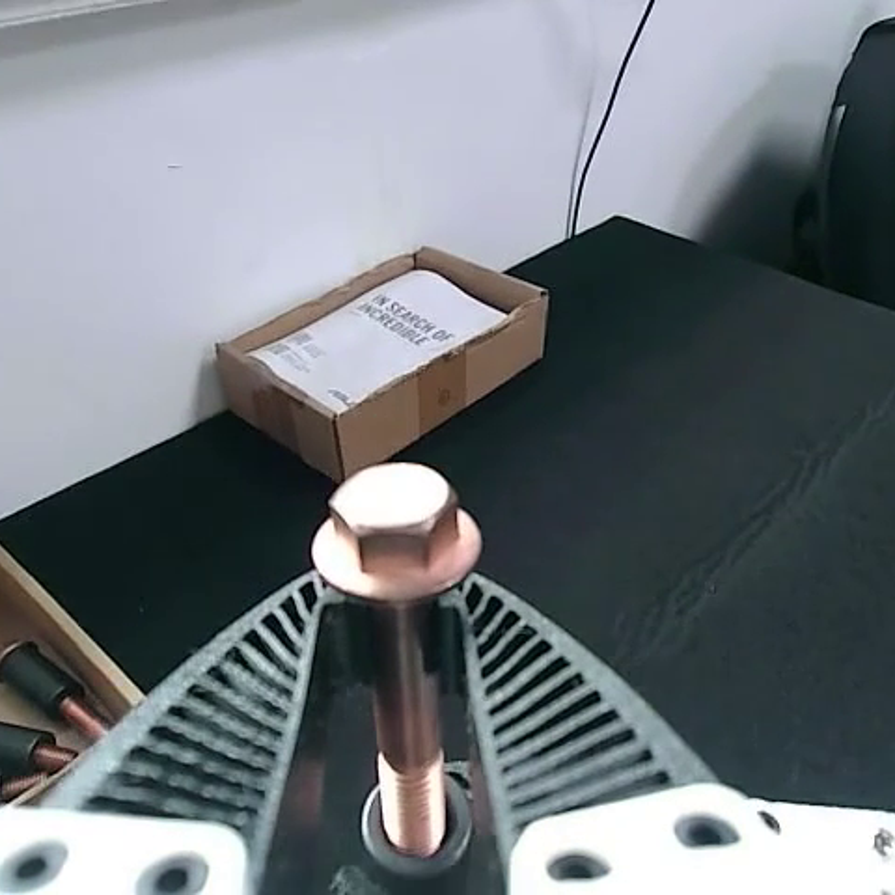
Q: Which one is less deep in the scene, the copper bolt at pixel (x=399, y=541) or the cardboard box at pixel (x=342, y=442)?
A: the copper bolt
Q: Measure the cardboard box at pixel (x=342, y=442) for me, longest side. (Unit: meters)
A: ~0.192 m
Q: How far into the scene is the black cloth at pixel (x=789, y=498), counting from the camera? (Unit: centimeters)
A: ~48.3 cm
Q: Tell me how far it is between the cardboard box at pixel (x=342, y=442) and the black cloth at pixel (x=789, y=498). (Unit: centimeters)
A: ~25.4 cm
